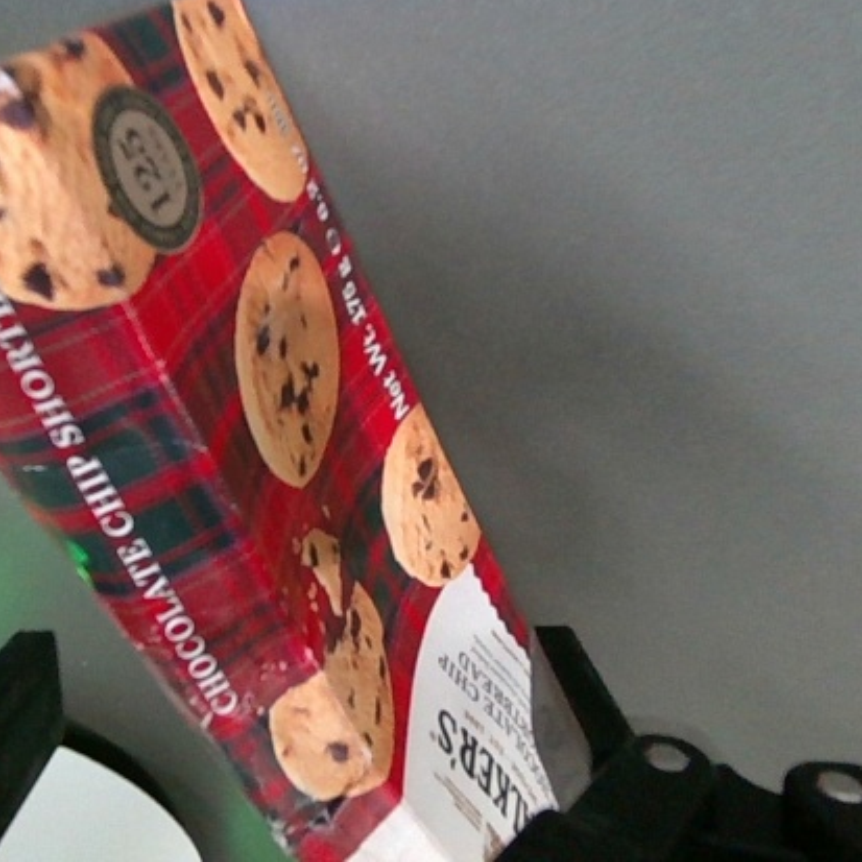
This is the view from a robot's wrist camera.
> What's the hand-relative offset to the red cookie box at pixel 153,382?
1.5 centimetres left, then 5.9 centimetres up, then 4.3 centimetres back.
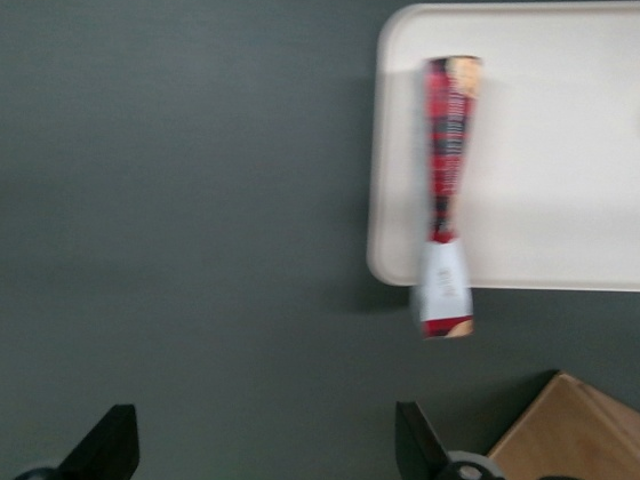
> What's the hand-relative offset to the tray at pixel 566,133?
27.3 centimetres right, then 13.2 centimetres up, then 28.3 centimetres forward.
